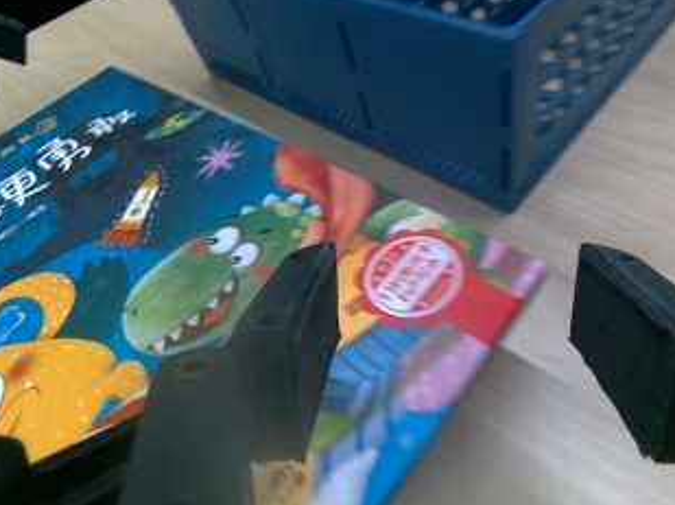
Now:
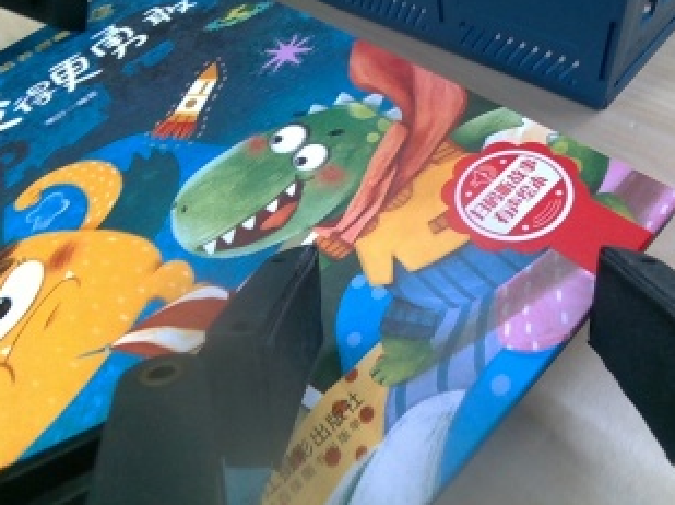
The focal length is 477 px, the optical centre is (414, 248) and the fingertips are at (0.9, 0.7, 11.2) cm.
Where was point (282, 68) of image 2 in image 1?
[217, 173]
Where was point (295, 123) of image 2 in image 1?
[230, 224]
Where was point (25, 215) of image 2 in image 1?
out of view
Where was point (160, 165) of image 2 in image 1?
[110, 272]
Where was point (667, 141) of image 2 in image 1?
[566, 245]
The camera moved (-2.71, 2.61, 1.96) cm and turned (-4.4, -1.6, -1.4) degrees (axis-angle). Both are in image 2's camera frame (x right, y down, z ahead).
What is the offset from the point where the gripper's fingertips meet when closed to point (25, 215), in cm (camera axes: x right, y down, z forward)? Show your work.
Match in image 1: out of view, so can't triangulate
Depth by eye ≈ 15.9 cm
Right of the camera = (x - centre x) × depth / focal length = (25 - 414) × 15.9 / 477 = -13.0 cm
Down from the camera = (y - centre y) × depth / focal length = (215 - 248) × 15.9 / 477 = -1.1 cm
From the fingertips = (right, down, depth) - fingertips = (-13.0, -1.1, 15.9) - (0.9, 0.7, 11.2) = (-13.9, -1.8, 4.7) cm
Between the fingers? no
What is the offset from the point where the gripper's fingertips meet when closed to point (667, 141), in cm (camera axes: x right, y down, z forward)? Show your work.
Match in image 1: (566, 245)
Lens distortion: small
Without the rotation = (566, 245) rotated by (4.4, 1.6, 1.4) degrees = (582, 212)
Parallax in x = 582 - 667 = -85 px
Pixels from centre = 582 - 414 = 168 px
Depth = (focal length × move right - pixels from centre × move ahead) / parallax = (477 × (-2.71) - 168 × 1.96) / (-85) = (-1292.67 - 329.28) / (-85) = -1621.95 / (-85) = 19.1 cm
Right of the camera = (x - centre x) × depth / focal length = (667 - 414) × 19.1 / 477 = 10.1 cm
Down from the camera = (y - centre y) × depth / focal length = (141 - 248) × 19.1 / 477 = -4.3 cm
From the fingertips = (right, down, depth) - fingertips = (10.1, -4.3, 19.1) - (0.9, 0.7, 11.2) = (9.2, -5.0, 7.9) cm
Between the fingers? no
